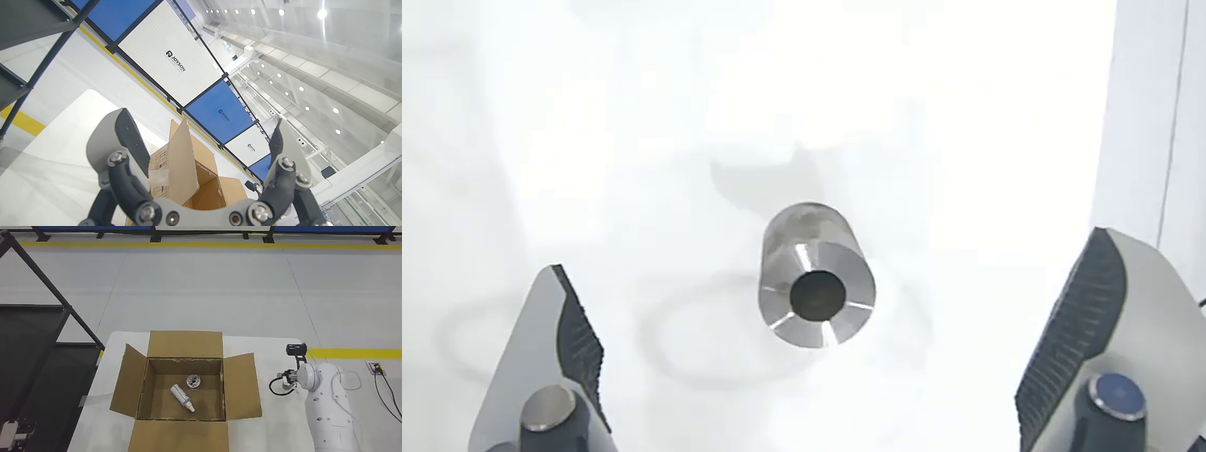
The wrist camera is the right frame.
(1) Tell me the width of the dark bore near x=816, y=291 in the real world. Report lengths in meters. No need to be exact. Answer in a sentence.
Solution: Edge to edge, the dark bore near x=816, y=291 spans 0.02 m.
